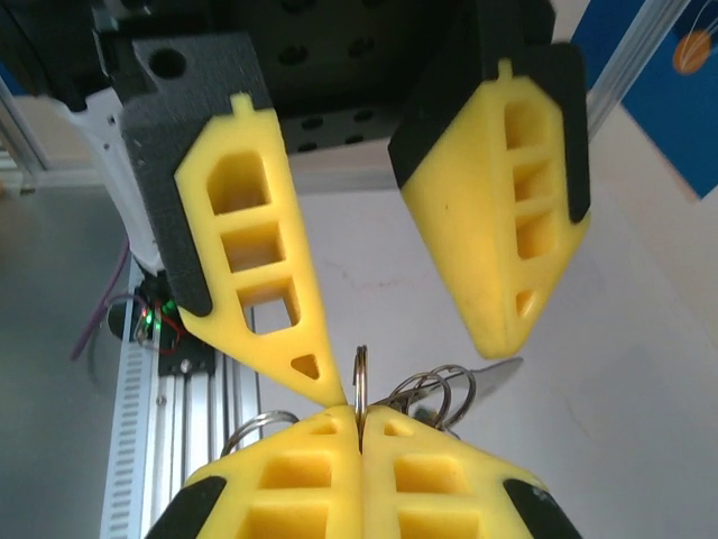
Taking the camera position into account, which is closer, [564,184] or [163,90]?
[163,90]

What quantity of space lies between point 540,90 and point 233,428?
53.6cm

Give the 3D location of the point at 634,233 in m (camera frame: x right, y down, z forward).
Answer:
(0.516, -0.068, 0.813)

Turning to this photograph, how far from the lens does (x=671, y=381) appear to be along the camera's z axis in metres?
0.642

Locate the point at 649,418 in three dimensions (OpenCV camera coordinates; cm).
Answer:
(40.5, 20.6, 60.4)

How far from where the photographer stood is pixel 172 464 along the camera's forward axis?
1.662 feet

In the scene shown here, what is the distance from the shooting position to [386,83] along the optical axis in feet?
0.394

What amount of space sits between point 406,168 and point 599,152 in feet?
2.992

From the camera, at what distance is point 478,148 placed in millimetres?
98

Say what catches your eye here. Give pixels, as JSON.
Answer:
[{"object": "thin grey metal keyring", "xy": [359, 376]}]

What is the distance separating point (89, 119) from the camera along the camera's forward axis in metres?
0.340

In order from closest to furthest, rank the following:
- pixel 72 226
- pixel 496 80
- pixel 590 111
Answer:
1. pixel 496 80
2. pixel 72 226
3. pixel 590 111

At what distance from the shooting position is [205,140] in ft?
0.251

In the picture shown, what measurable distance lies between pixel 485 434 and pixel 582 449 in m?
0.131

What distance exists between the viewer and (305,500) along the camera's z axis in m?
0.059

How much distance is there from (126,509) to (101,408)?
123 mm

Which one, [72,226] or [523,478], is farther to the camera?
[72,226]

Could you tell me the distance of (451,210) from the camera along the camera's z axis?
11.4cm
